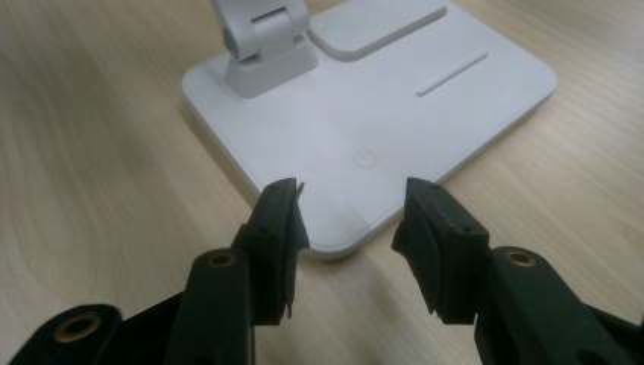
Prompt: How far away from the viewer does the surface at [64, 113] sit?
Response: 18.1 centimeters or so.

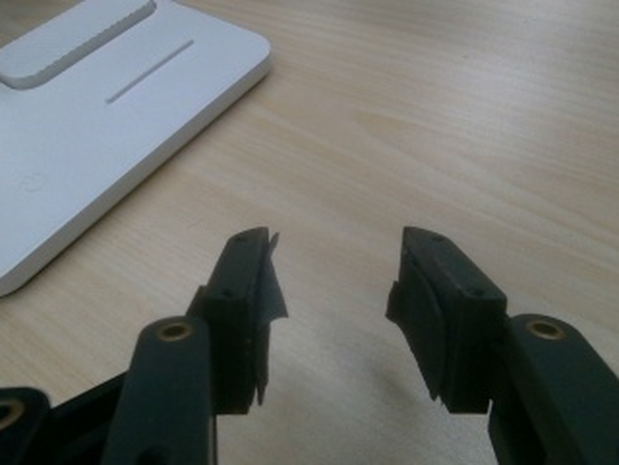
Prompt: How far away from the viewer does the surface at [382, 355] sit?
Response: 13.0 centimeters or so.

